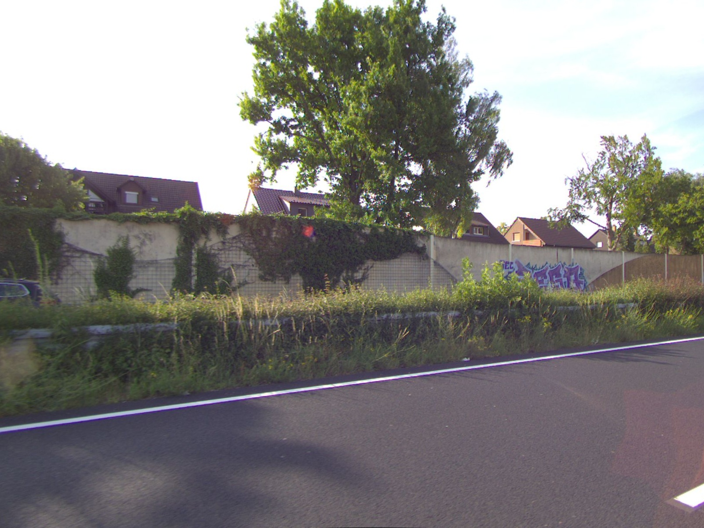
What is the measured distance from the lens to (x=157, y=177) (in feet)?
134

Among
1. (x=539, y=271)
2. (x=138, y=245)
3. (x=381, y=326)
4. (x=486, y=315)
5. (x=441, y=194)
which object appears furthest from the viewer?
(x=539, y=271)

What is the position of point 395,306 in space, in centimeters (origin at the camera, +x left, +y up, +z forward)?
(-78, -73, 773)

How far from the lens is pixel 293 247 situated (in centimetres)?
1970

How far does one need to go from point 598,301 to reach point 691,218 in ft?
156

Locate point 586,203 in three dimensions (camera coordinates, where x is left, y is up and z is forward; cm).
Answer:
(-2469, 612, 4434)

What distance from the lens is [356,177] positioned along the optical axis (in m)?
26.1

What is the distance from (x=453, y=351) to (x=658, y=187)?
3849 centimetres

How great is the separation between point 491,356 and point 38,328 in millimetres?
6448

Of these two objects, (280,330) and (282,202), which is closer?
(280,330)

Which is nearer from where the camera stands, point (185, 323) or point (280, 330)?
point (185, 323)

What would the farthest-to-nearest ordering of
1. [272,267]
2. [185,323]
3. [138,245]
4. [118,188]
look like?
[118,188]
[272,267]
[138,245]
[185,323]

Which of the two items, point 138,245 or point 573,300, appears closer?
point 573,300

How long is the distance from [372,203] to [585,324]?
720 inches

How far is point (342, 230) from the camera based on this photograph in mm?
20863

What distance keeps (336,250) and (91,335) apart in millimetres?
15179

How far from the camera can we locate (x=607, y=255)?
1217 inches

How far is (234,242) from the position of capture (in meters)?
18.6

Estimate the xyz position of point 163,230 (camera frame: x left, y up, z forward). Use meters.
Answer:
(7.37, 1.25, 17.42)

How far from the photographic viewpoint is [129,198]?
41.2 meters

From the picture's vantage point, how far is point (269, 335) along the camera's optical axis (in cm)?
654

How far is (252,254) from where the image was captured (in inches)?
747

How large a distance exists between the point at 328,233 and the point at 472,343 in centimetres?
1373
